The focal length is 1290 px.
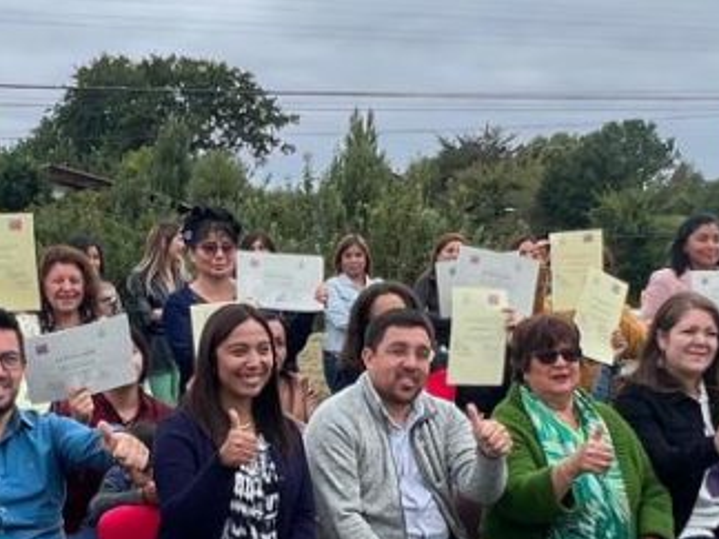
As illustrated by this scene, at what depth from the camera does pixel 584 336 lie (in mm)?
5840

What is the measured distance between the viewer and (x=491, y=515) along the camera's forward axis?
4.56 metres

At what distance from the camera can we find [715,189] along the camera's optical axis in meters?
55.7

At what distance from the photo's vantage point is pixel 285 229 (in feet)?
80.7

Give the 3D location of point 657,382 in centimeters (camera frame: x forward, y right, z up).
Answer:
(492, 114, -43)

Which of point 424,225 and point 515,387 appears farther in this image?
point 424,225

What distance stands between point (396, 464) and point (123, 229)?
26967 millimetres

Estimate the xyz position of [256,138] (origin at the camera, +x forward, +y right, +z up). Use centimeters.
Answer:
(6681, -526, 657)

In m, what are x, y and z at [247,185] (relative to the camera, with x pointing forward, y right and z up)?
(28.12, -2.41, 1.78)

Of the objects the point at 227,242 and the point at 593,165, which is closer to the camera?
the point at 227,242

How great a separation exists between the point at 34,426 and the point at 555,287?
298 cm

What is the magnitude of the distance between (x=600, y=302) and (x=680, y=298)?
36.8 inches

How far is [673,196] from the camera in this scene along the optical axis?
5366 centimetres

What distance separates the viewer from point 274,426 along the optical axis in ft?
13.5

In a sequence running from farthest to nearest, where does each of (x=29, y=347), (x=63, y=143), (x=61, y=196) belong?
(x=63, y=143), (x=61, y=196), (x=29, y=347)

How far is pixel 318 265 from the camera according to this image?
20.0ft

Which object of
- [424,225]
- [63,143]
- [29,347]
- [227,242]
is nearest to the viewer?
[29,347]

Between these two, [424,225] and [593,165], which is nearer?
[424,225]

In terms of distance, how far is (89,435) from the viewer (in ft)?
13.5

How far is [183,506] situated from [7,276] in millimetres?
2182

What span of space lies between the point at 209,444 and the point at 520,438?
45.4 inches

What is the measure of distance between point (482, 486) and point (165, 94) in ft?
197

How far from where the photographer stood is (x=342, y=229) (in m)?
23.9
